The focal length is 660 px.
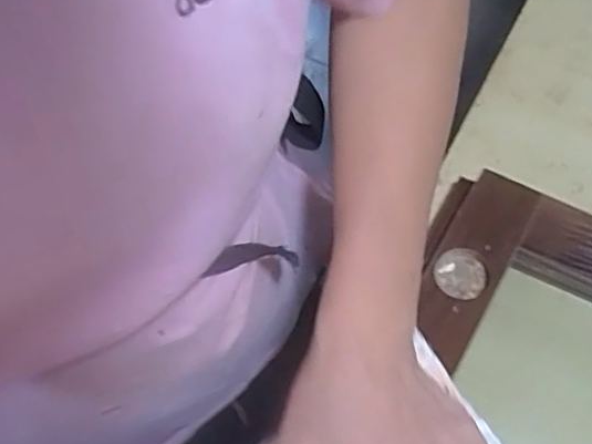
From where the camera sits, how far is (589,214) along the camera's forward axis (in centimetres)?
41.7

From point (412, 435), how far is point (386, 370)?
1.40 inches

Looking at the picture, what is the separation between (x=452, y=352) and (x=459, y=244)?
0.07m

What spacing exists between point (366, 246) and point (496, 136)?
0.694ft

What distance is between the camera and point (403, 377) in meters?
0.31

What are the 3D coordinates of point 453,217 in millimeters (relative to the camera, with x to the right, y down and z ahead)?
(104, -3, 424)

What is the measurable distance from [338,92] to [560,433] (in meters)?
0.24

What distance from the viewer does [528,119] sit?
494 millimetres

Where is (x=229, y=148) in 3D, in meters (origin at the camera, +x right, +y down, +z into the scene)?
(-0.026, -0.029, 0.284)

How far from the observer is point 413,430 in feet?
0.95

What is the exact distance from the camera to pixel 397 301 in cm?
32.9

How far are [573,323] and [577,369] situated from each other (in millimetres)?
31

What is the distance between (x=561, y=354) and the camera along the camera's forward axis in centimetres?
40.2

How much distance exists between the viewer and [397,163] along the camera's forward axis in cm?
34.0

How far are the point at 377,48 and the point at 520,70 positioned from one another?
0.22 m

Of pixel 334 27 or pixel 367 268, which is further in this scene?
pixel 334 27

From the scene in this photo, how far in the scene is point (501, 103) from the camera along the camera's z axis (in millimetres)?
502

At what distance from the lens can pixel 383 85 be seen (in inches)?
13.74

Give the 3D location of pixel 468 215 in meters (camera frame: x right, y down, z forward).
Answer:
(0.114, -0.005, 0.421)
